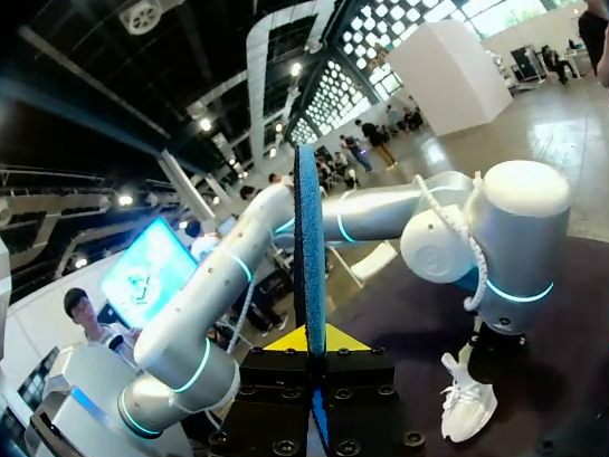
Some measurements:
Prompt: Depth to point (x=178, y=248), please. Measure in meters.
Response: I'd say 1.80 metres.

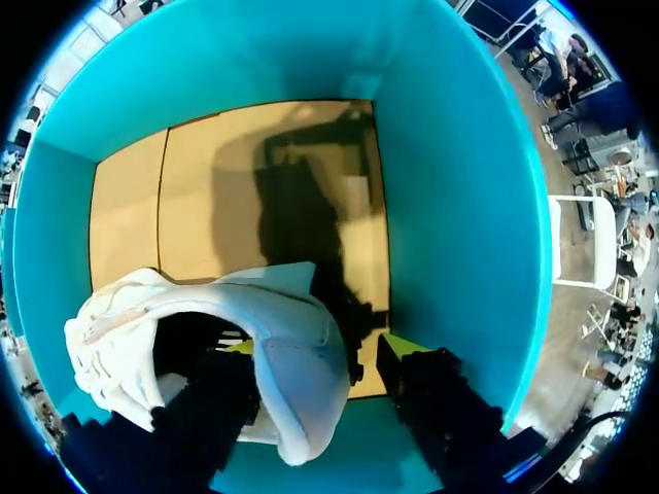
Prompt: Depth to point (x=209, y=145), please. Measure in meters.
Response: I'd say 0.16 metres.

